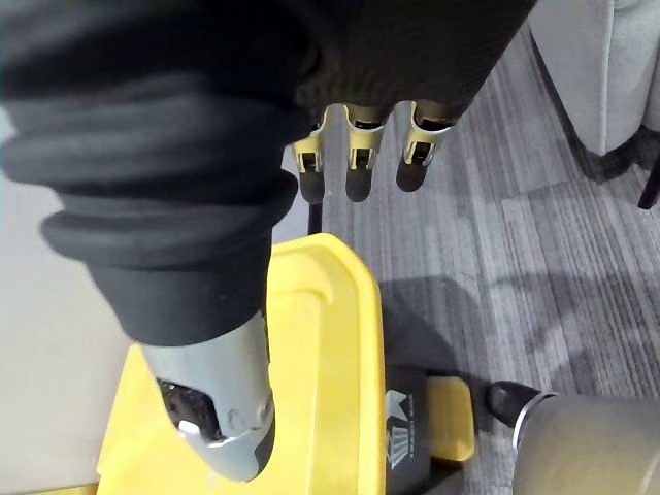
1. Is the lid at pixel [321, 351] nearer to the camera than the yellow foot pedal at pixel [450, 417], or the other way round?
The lid, it seems.
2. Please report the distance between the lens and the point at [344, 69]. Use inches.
That's 2.8 inches.
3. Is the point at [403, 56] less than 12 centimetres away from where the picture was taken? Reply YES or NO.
YES.
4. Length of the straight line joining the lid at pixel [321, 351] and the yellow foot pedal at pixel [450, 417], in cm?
Best guess: 38.7 centimetres.
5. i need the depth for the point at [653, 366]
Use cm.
I'd estimate 43.5 centimetres.
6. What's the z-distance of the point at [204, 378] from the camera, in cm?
It's roughly 6.1 centimetres from the lens.
